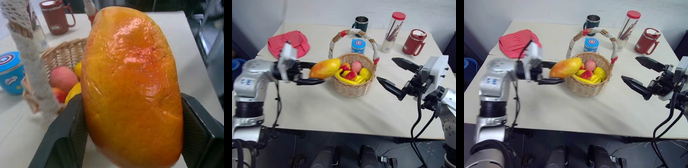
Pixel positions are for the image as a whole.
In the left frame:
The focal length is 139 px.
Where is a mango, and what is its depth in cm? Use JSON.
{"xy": [133, 87], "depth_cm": 6.3}
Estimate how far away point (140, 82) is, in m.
0.064
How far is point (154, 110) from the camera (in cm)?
6.2
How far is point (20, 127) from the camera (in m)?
0.257
